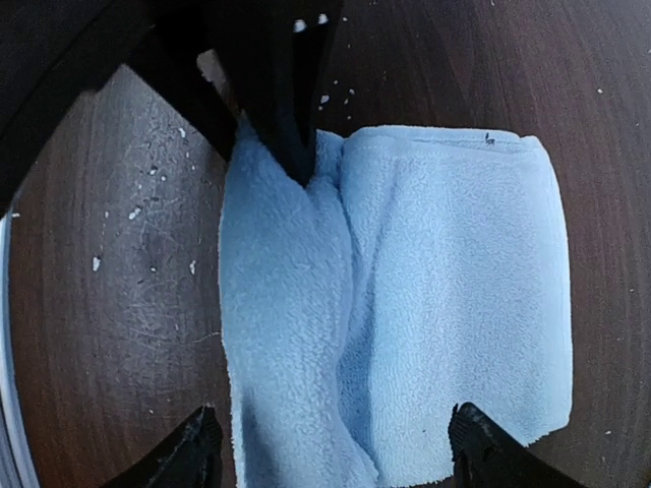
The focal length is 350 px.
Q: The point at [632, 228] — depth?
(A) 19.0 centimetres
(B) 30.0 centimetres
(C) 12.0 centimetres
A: (A)
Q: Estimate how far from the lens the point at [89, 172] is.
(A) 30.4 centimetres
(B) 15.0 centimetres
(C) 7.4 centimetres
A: (B)
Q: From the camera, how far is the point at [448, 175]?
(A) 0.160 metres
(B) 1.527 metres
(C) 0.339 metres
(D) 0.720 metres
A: (A)
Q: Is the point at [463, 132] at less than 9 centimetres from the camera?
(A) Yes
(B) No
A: (B)
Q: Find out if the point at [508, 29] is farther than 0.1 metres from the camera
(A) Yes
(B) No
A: (A)
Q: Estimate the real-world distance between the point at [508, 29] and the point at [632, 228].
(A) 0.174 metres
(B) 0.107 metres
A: (A)
